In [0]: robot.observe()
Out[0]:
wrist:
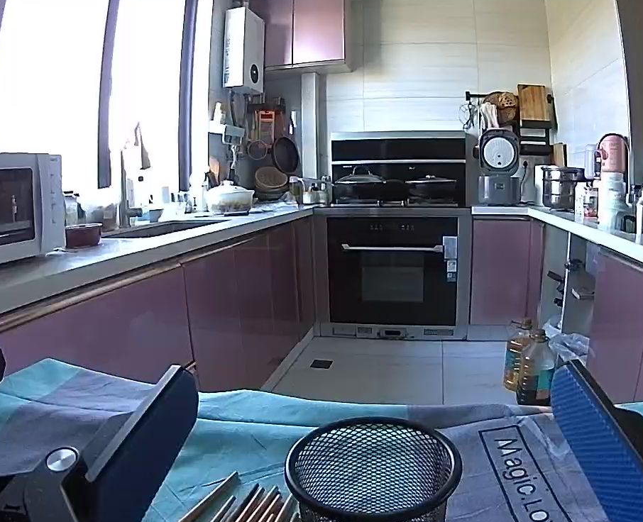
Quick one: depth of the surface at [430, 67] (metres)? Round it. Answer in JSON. {"answer_m": 2.7}
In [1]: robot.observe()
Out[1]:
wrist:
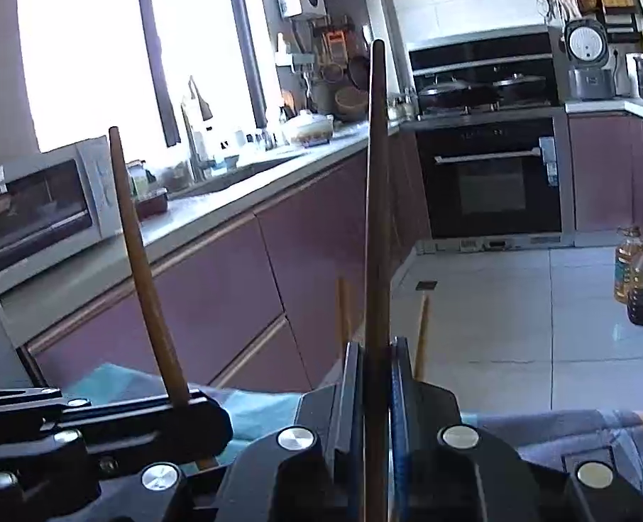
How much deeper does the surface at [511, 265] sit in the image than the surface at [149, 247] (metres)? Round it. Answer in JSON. {"answer_m": 1.3}
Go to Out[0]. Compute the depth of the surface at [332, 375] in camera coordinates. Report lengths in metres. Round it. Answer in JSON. {"answer_m": 2.1}
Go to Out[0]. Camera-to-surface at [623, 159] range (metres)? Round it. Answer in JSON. {"answer_m": 1.5}
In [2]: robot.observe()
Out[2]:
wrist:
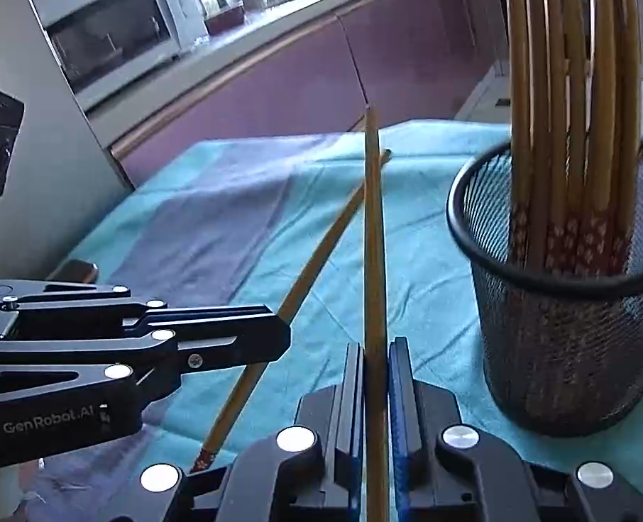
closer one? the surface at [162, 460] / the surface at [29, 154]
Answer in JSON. {"answer": "surface at [162, 460]"}
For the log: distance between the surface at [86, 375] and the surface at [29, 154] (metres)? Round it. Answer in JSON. {"answer_m": 0.5}
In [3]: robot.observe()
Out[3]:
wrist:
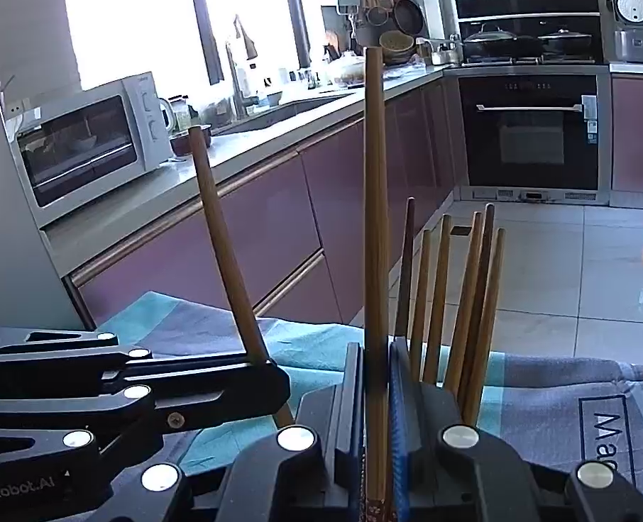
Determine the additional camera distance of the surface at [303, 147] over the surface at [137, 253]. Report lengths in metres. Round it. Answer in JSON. {"answer_m": 0.4}
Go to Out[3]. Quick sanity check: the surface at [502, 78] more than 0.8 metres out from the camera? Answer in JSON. {"answer": true}
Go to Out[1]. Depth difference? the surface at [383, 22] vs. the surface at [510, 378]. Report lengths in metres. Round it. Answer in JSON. {"answer_m": 1.1}
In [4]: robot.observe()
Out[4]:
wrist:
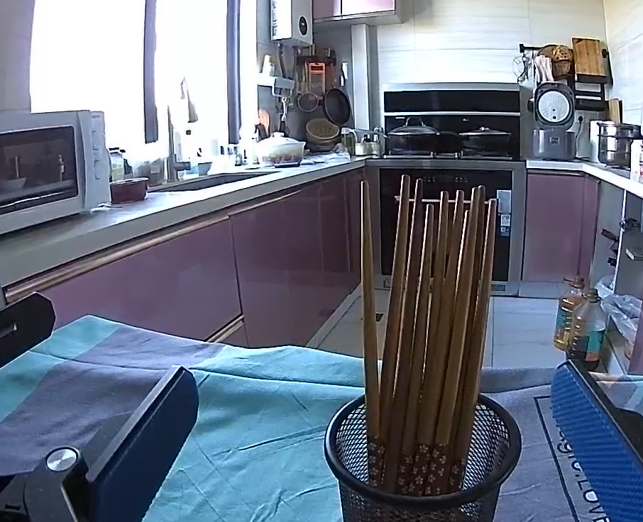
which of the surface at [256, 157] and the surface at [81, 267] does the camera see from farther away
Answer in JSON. {"answer": "surface at [256, 157]"}
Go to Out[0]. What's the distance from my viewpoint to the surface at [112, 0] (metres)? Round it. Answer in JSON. {"answer_m": 1.6}
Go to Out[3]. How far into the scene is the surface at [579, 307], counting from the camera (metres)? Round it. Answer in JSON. {"answer_m": 1.4}
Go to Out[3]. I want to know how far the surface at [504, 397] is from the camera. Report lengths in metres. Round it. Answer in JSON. {"answer_m": 0.3}
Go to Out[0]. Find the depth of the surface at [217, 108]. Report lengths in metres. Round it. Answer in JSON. {"answer_m": 2.4}
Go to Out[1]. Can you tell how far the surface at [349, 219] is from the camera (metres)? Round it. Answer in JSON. {"answer_m": 1.7}
